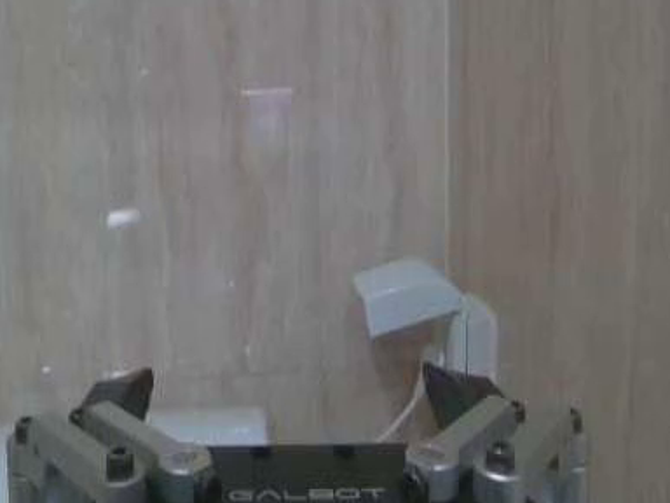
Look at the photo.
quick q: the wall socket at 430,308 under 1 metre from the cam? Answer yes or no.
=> Yes
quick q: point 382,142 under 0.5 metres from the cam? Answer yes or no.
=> No
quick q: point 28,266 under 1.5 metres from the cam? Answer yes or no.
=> Yes
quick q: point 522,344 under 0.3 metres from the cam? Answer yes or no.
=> No
